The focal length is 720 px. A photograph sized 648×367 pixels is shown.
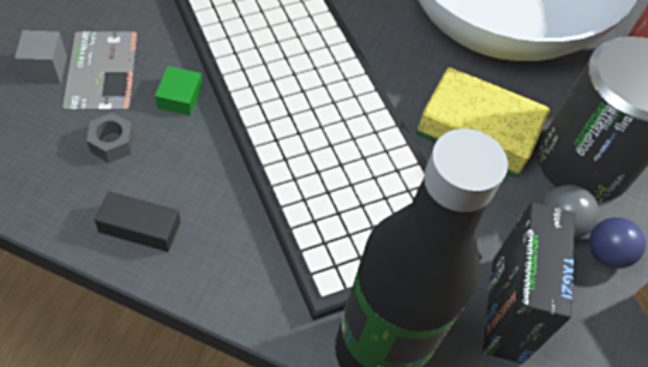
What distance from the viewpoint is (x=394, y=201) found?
0.54 metres

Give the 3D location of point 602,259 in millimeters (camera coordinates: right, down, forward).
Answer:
(195, 53, 527)

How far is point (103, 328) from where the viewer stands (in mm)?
1223

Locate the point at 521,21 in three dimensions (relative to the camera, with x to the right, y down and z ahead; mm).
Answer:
(177, -145, 666)

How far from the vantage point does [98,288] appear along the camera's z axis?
511 millimetres

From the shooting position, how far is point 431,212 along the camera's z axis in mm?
315

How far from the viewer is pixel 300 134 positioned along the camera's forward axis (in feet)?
1.85

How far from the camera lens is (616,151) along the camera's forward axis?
514 mm

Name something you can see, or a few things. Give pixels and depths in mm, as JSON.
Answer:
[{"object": "block", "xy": [178, 91], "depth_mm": 573}, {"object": "box", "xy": [531, 284], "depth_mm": 435}, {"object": "ball", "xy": [617, 243], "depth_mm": 517}]

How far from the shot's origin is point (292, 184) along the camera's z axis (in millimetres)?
536

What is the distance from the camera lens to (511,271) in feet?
1.55
